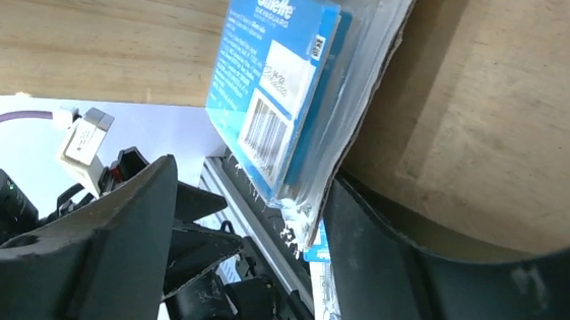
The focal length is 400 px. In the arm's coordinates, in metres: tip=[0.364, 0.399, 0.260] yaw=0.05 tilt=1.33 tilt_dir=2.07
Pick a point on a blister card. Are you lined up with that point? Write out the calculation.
Blister card: at (275, 71)
Where the gripper would land if it went straight down: (249, 168)
Gap right in the image ≈ 0.018 m
Gap up in the image ≈ 0.033 m
Image right, in the arm's axes = (cos(yaw), sin(yaw)) = (cos(0.05), sin(0.05)) = (0.999, 0.050)
Image up, in the arm's axes = (-sin(yaw), cos(yaw)) = (-0.050, 0.999)
Move = gap right × image right + gap up × image up = 0.018 × (0.999, 0.050) + 0.033 × (-0.050, 0.999) = (0.016, 0.034) m
New position = tip + move = (0.364, 0.399) + (0.016, 0.034) = (0.380, 0.433) m
Distance to move = √(0.016² + 0.034²) = 0.038 m
Lined up (within 0.02 m)? 0.038 ≥ 0.02, so no
